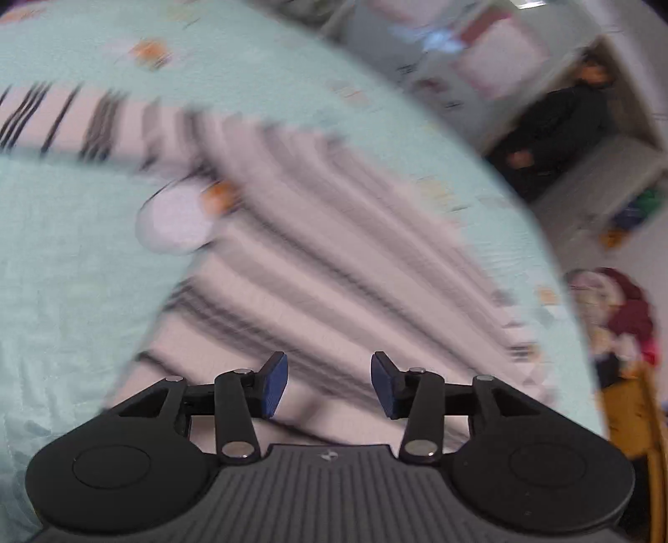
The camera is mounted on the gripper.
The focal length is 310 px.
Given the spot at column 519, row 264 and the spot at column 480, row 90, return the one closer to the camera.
spot at column 519, row 264
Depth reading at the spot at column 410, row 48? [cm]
156.0
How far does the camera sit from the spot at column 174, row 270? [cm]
18.2
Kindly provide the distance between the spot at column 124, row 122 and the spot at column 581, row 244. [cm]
294.7
